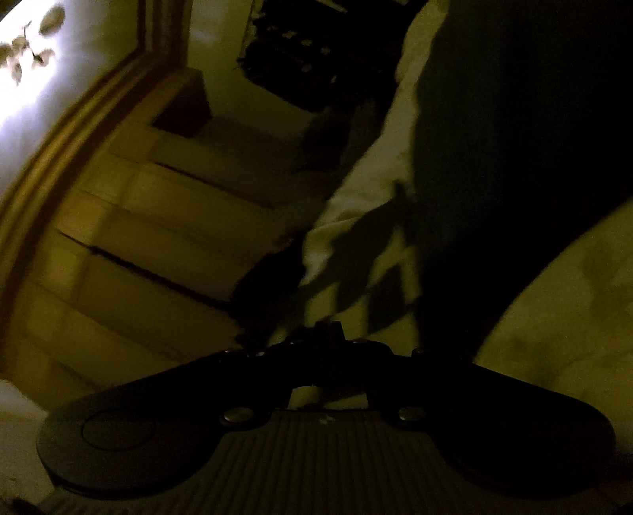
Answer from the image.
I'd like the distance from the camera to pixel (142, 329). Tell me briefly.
Roughly 1.51 m from the viewpoint.

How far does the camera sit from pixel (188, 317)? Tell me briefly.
Looks like 1.62 m.

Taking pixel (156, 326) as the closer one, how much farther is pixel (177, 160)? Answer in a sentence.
Depth difference is 0.41 m.

